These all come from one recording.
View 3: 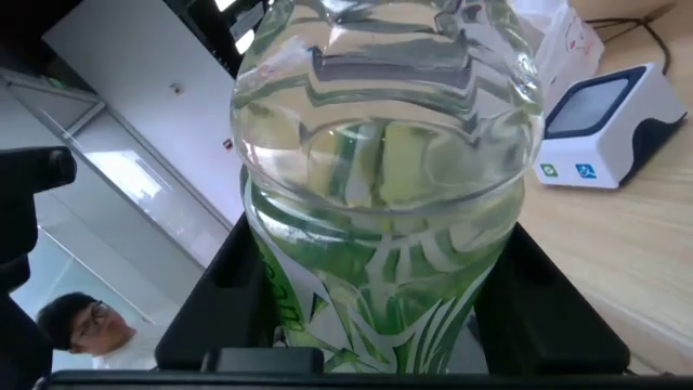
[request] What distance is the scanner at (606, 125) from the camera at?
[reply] 34.2 cm.
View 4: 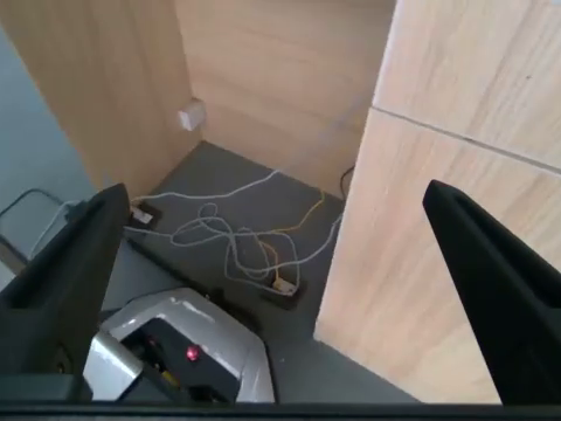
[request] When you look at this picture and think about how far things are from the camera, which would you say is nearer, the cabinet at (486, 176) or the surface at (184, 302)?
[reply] The cabinet at (486, 176).
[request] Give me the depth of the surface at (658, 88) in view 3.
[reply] 34.7 cm.
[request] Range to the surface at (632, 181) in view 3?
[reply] 33.6 cm.
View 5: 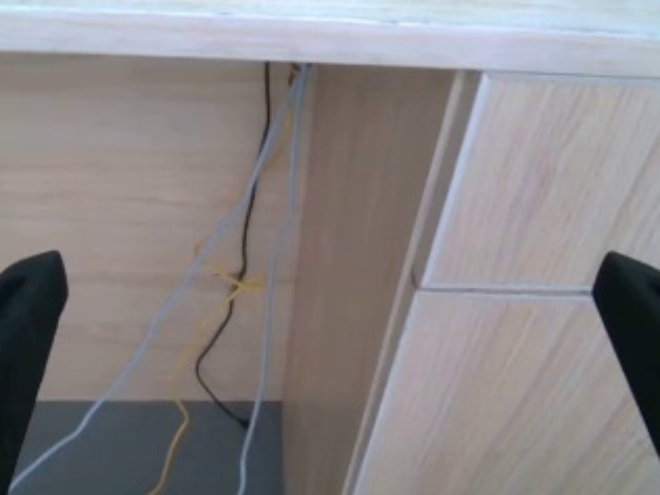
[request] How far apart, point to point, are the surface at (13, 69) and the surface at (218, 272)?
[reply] 41.5 cm.
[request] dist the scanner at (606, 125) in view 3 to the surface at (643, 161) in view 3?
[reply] 5.0 cm.
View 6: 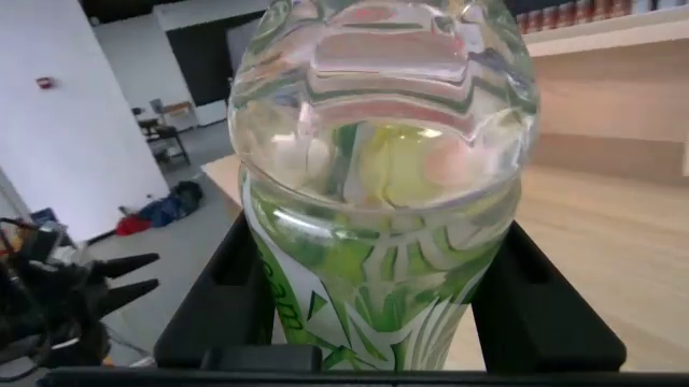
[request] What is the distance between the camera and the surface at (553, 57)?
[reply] 61.2 cm.
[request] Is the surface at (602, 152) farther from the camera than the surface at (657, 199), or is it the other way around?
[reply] The surface at (602, 152).
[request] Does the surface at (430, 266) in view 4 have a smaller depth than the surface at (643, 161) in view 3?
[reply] No.
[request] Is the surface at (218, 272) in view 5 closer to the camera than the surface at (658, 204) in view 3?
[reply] No.
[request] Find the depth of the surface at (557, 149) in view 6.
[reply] 56.4 cm.
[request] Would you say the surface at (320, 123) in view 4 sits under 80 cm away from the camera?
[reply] No.
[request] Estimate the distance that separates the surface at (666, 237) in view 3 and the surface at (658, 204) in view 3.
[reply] 4.0 cm.
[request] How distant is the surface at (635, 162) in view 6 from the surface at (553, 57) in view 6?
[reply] 24.9 cm.
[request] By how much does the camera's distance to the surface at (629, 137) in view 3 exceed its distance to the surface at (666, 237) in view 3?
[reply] 6.8 cm.
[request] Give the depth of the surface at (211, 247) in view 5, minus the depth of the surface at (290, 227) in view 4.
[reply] -28.7 cm.
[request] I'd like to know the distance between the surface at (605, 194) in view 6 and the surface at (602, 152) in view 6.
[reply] 12.4 cm.
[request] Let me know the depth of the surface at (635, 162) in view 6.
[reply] 46.1 cm.
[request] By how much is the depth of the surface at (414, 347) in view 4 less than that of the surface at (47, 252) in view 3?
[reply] 125.1 cm.
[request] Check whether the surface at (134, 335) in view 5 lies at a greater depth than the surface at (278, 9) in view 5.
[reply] Yes.
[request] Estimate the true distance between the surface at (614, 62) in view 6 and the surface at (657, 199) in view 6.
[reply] 26.4 cm.
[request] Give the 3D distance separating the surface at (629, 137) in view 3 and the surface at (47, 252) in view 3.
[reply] 262.8 cm.
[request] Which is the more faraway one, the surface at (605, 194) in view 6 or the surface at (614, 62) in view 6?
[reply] The surface at (614, 62) in view 6.
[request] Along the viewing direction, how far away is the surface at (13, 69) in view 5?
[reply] 86.4 cm.
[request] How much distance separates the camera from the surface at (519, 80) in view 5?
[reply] 30.3 cm.
